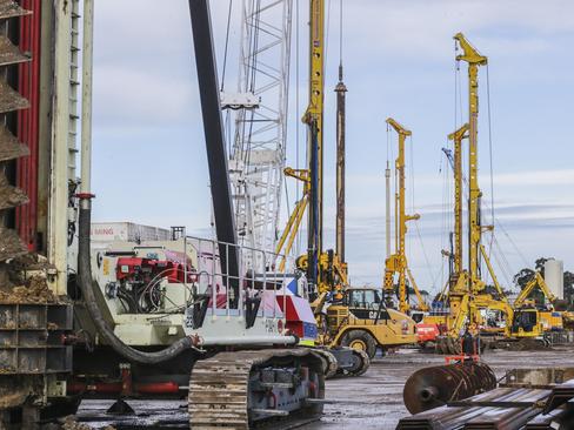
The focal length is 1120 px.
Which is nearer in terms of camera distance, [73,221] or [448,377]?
[73,221]

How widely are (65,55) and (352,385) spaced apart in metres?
15.7

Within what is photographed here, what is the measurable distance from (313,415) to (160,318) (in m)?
4.90

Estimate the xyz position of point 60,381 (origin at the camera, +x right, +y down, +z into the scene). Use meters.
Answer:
(-2.11, 1.55, 10.43)

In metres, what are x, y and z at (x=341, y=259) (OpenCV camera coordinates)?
(2.05, 1.65, 41.86)

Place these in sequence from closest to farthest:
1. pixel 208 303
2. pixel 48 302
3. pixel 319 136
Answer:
pixel 48 302
pixel 208 303
pixel 319 136

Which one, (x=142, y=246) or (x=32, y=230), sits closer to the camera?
(x=32, y=230)

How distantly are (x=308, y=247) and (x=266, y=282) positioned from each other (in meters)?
20.3

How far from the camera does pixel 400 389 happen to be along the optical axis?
78.0 feet

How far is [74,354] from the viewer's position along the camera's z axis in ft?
39.6

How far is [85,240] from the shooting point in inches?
421

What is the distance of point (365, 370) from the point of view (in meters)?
29.3

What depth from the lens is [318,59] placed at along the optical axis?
4049cm

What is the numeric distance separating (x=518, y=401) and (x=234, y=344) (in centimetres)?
346

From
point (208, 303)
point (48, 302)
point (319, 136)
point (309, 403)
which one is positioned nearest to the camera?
point (48, 302)

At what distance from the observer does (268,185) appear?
46.3m

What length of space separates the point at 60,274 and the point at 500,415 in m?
4.66

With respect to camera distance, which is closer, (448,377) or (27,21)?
(27,21)

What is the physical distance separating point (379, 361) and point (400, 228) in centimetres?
3318

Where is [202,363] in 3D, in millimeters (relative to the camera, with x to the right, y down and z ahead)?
(-926, 1638, 12330)

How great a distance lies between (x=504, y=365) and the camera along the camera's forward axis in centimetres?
3569

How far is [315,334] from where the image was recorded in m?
17.8

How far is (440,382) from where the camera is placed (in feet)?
50.4
